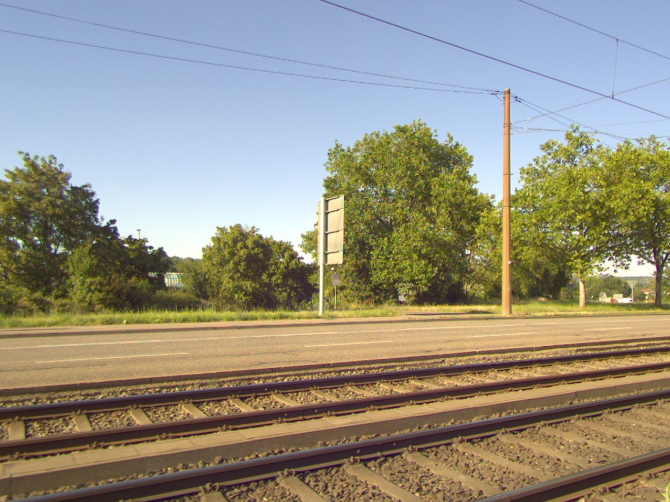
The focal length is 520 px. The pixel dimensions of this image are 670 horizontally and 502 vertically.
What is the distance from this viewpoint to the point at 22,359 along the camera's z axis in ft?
31.4

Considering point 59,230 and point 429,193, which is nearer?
point 59,230

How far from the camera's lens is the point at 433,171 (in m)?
49.5

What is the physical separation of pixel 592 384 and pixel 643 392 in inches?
25.6

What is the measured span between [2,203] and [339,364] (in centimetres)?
2212

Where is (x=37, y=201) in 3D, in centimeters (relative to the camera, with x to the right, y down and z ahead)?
(-1551, -250, 2653)

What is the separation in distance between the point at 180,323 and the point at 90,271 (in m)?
9.73

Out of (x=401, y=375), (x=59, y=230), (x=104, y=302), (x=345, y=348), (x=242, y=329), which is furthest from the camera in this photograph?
(x=59, y=230)

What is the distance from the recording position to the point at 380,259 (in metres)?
44.0

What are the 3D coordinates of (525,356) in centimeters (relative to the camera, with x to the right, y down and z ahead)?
(393, 211, 1078)

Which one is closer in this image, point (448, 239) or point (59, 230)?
point (59, 230)

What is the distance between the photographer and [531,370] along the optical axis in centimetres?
998

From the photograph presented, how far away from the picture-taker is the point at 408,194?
48.0 meters

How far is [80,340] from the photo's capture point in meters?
13.1

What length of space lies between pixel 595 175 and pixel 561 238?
465cm

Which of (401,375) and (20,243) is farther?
(20,243)

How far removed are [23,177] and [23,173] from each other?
1.87 m

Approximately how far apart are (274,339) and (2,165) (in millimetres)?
23403

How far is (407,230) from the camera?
44156 millimetres

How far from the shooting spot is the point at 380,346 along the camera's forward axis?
12062 mm

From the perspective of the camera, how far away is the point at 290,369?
8711 mm

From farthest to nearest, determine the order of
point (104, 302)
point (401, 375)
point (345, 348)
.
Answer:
point (104, 302) > point (345, 348) > point (401, 375)

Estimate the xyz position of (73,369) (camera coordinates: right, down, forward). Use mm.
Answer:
(-4449, 1943, 8570)
